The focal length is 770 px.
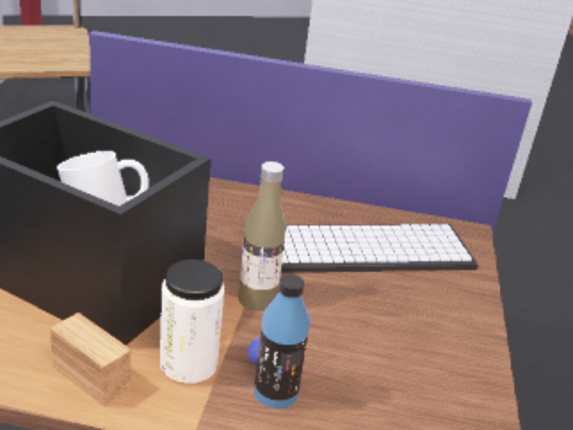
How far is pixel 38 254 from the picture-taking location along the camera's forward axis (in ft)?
3.468

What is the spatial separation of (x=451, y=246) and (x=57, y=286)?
67.6 cm

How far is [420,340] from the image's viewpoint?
3.767 ft

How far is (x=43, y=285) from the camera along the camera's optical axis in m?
1.080

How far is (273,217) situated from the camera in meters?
1.090

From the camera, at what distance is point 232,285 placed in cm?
121.2

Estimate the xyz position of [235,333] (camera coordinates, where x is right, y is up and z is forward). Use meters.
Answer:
(-0.074, -0.172, 1.113)

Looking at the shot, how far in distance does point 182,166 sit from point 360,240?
14.86 inches

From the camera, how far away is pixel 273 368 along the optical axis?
0.959 metres

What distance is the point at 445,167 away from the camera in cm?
144.3

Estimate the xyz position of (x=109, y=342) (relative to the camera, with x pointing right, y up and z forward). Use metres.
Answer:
(-0.224, -0.162, 0.966)

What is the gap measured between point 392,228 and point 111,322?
567 mm

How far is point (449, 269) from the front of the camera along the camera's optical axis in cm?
131.7

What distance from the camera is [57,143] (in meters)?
1.221

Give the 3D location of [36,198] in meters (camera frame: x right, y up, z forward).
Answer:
(-0.330, 0.022, 1.008)
